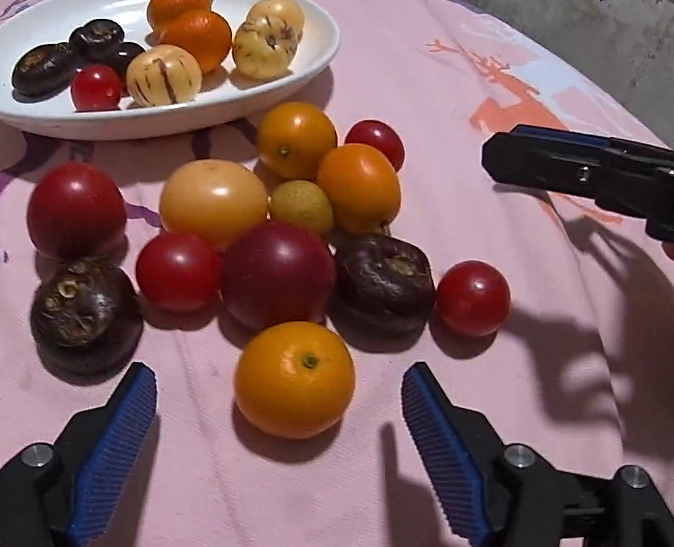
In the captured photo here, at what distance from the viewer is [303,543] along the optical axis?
109 millimetres

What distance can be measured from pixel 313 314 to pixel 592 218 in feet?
0.66

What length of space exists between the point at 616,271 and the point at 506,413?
0.13 meters

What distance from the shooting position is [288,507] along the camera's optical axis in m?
0.12

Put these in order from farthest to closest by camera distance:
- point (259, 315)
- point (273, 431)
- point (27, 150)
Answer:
point (27, 150) → point (259, 315) → point (273, 431)

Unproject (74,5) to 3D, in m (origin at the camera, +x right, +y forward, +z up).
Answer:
(-0.213, 0.261, 0.228)

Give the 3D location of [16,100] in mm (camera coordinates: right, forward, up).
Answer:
(-191, 193, 106)

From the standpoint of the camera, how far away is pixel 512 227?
210 millimetres

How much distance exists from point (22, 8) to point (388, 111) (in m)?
0.43

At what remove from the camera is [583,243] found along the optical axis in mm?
218

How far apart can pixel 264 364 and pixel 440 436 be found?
49 millimetres

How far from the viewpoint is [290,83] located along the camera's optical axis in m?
0.20

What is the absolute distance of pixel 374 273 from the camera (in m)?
0.15

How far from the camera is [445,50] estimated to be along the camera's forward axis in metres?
0.33

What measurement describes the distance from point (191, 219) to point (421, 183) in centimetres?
12.3

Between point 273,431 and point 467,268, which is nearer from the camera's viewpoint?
point 273,431

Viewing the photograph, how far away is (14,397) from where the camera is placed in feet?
0.37

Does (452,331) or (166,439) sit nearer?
(166,439)

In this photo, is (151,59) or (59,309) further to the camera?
(151,59)

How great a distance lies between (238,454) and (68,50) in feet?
0.82

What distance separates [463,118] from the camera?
0.877 ft

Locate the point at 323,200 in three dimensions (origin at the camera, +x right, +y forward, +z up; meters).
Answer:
(-0.005, 0.168, 0.029)

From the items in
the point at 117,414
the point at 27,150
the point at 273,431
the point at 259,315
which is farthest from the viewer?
the point at 27,150
